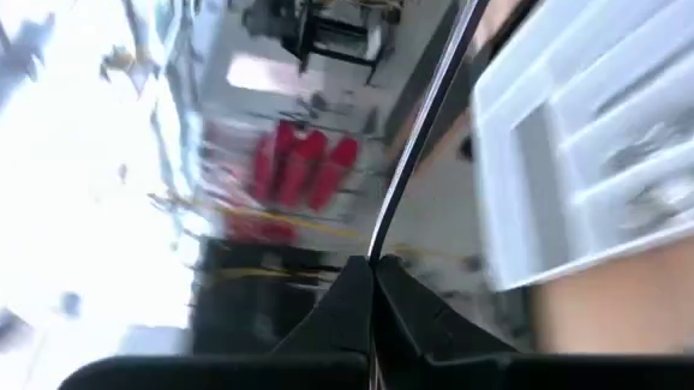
For this image, determine the depth of the spot at [30, 363]. Give it in meters. No need to be exact.
Answer: I'd say 3.2 metres.
For this image, determine the depth of the spot at [214, 225]. Give it in meters. No need to be exact.
Answer: I'd say 4.4 metres.
For this image, determine the depth of the spot at [190, 270]. Give it in meters. No need to be exact.
Answer: I'd say 3.8 metres.
For this image, determine the depth of the spot at [31, 100]. Give it in meters. No need to be exact.
Answer: I'd say 3.4 metres.
For this image, determine the depth of the spot at [253, 101]. Give it in meters. No need to be exact.
Answer: I'd say 4.5 metres.
For this image, determine the depth of the spot at [136, 111]. Give it in meters. No need to be exact.
Answer: I'd say 4.2 metres.
